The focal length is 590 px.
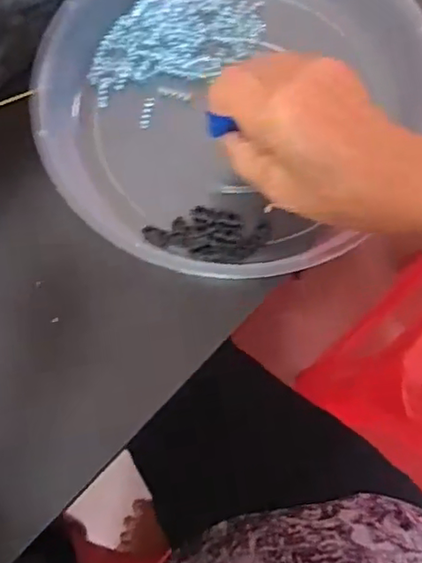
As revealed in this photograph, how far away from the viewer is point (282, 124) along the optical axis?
0.845 ft

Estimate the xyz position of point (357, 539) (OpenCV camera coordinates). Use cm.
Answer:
(9.2, 16.2, 37.5)

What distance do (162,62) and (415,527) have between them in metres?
0.35

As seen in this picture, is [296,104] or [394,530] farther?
[394,530]

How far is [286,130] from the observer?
25.8cm

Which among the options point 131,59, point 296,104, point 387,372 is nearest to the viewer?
point 296,104

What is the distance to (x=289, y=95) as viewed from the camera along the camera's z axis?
0.822ft

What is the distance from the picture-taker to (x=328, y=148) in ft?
0.84

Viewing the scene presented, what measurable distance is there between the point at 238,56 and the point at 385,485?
1.183 feet

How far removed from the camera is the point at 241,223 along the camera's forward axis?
34.6 cm

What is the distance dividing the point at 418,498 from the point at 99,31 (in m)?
0.43

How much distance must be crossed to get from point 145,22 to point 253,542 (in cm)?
34.3

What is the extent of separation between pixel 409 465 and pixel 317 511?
0.25 metres

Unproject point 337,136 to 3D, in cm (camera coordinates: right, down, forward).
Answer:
(5.6, -6.5, 25.5)

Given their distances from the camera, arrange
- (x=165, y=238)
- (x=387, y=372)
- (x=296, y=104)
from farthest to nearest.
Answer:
(x=387, y=372), (x=165, y=238), (x=296, y=104)

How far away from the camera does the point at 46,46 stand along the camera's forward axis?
0.35 m

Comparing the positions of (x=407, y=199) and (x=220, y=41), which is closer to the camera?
(x=407, y=199)

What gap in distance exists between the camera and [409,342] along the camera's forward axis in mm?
619

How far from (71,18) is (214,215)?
15.5 centimetres

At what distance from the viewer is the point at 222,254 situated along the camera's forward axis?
1.135ft

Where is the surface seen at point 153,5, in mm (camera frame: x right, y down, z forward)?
(-38, -183, 379)

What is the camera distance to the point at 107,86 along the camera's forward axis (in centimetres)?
37.7

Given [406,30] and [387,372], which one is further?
[387,372]
